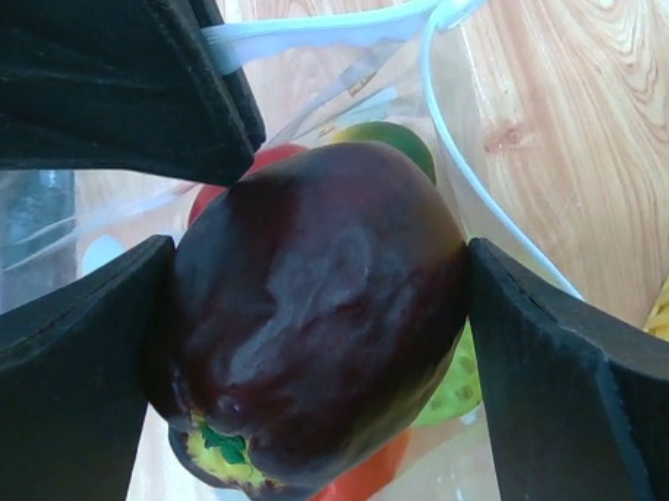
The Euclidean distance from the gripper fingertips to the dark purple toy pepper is 1.5 inches.
